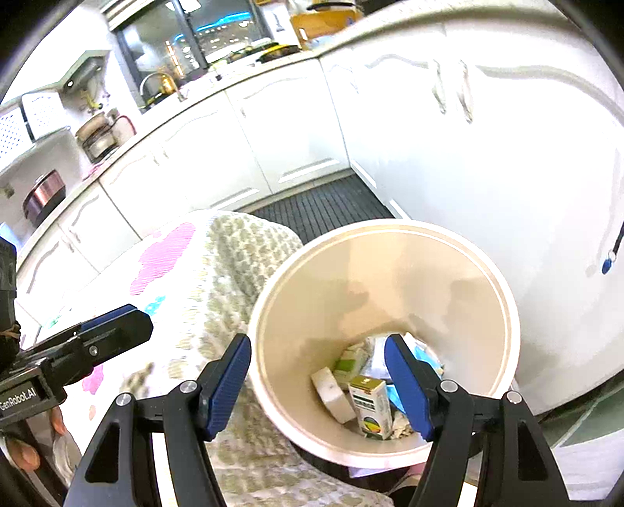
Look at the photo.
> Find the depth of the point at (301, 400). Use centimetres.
Around 25.2 cm.
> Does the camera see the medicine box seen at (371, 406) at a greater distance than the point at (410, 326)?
no
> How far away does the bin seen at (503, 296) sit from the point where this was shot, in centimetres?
Somewhere near 17.6 cm.
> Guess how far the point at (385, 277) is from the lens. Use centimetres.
33.9 cm, roughly.
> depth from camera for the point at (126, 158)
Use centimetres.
The depth is 89.8 cm.
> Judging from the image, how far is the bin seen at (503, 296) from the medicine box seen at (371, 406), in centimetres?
Around 22.7 cm, point to point.
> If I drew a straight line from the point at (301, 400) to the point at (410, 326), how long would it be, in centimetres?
Close to 25.0 cm.
